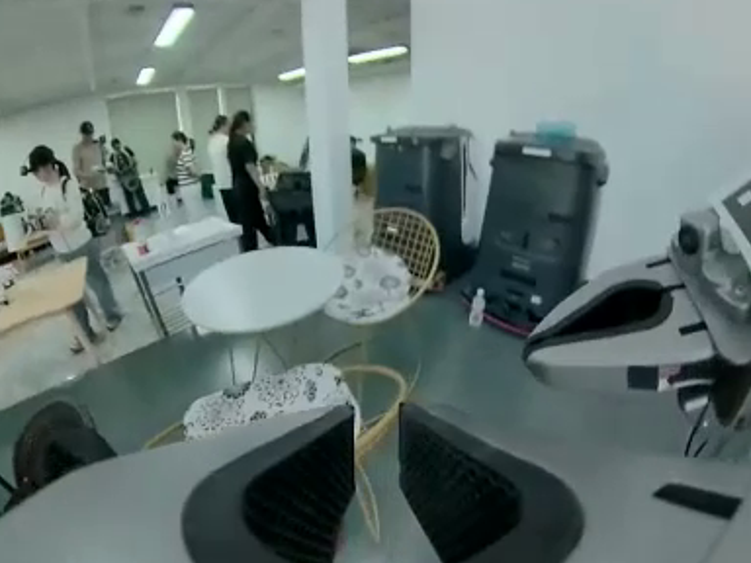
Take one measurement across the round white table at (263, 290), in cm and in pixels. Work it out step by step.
Actual span ≈ 47.6 cm
Opposite edges: (189, 316), (340, 263)
Span in pixels = √((340 - 189)² + (316 - 263)²) = 160 px
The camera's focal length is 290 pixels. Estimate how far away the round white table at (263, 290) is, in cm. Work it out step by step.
Distance = focal length × actual span / span in pixels = 290 × 47.6 / 160 = 86.3 cm
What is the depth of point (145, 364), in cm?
140.3
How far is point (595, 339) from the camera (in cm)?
13.9
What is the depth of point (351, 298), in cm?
111.1
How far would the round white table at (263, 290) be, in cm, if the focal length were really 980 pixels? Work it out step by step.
Distance = focal length × actual span / span in pixels = 980 × 47.6 / 160 = 291.6 cm
